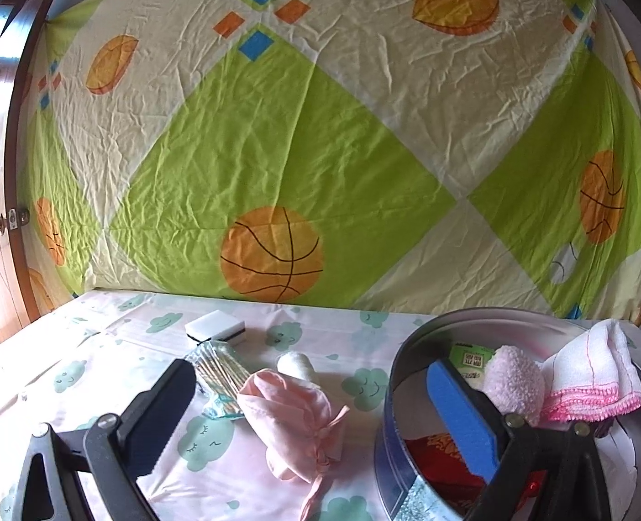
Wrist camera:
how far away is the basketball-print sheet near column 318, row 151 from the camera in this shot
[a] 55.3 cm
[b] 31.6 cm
b
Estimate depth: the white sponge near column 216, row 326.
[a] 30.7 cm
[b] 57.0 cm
a
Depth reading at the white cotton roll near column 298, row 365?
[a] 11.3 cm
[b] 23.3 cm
b
